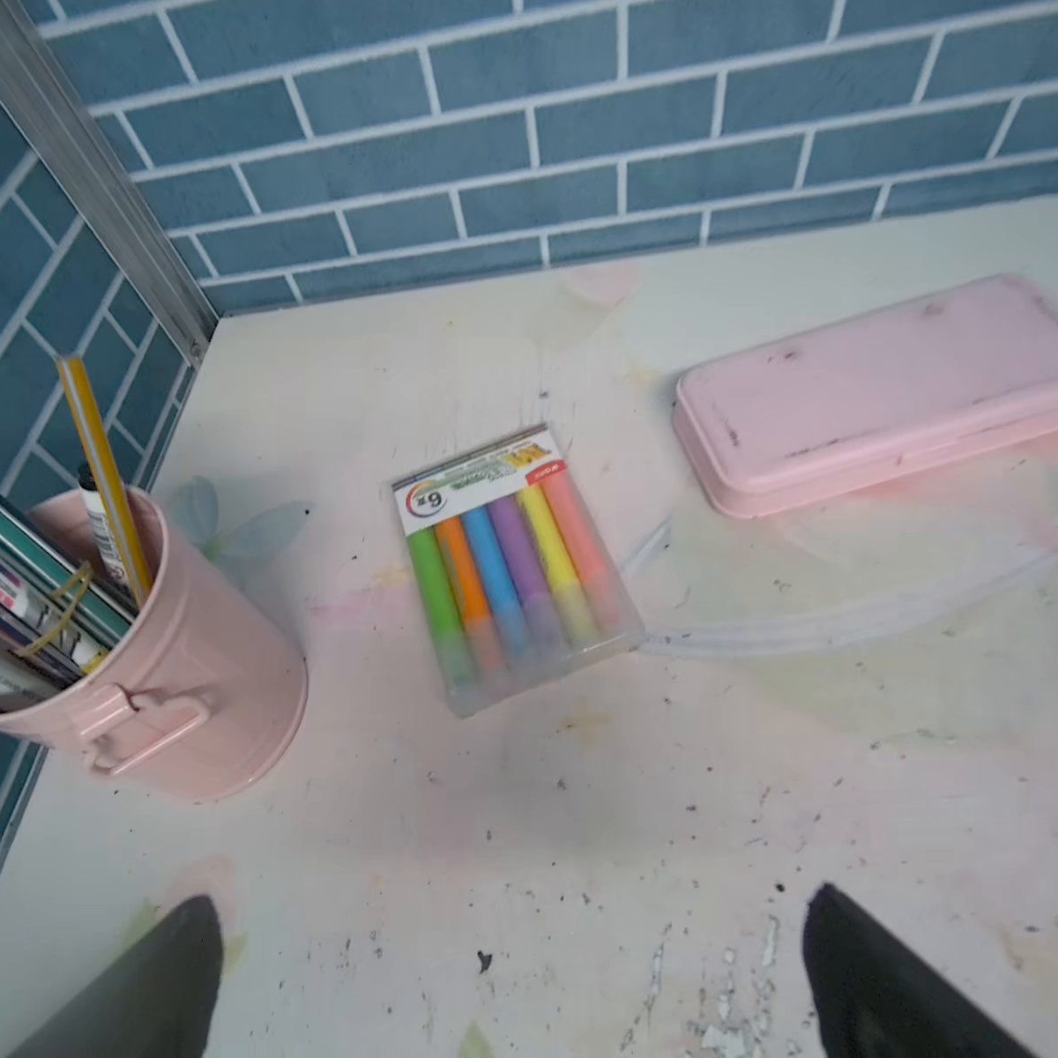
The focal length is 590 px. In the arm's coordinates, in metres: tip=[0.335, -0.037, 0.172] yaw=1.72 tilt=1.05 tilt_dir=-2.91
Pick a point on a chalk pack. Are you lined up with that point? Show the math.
Chalk pack: pixel (513, 567)
Where the gripper would land, going straight down: (571, 948)
Offset right in the picture ≈ -0.020 m
Offset up in the picture ≈ 0.157 m
Picture right, in the arm's axes = (cos(yaw), sin(yaw)) = (cos(1.72), sin(1.72)) = (-0.149, 0.989)
Picture up, in the arm's axes = (-sin(yaw), cos(yaw)) = (-0.989, -0.149)
Move = offset right × picture right + offset up × picture up = -0.020 × (-0.149, 0.989) + 0.157 × (-0.989, -0.149) = (-0.152, -0.043) m
Target = tip + move = (0.335, -0.037) + (-0.152, -0.043) = (0.183, -0.080) m
Distance to move = √((-0.152)² + (-0.043)²) = 0.158 m
Lined up (within 0.02 m)? 0.158 ≥ 0.02, so no
